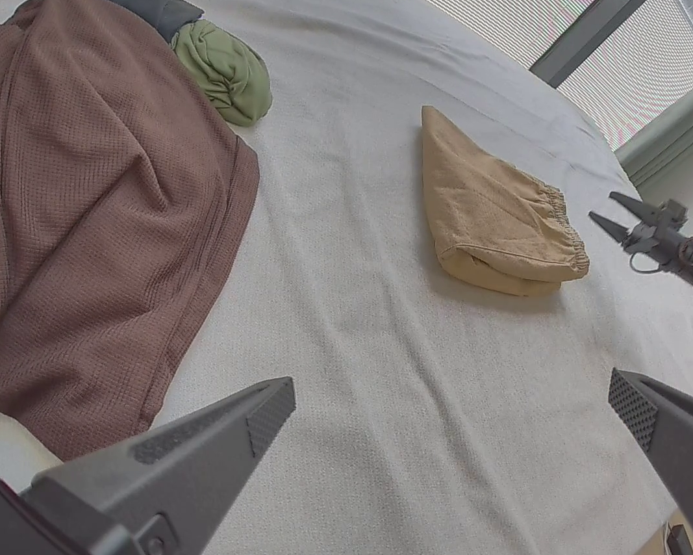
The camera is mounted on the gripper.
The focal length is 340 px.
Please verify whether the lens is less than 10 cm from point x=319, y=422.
No
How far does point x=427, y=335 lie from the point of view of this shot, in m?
0.310
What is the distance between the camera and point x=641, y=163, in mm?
1335
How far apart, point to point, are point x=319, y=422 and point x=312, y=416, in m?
0.007
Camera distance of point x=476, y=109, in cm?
57.6
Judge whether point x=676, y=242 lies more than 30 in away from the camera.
No
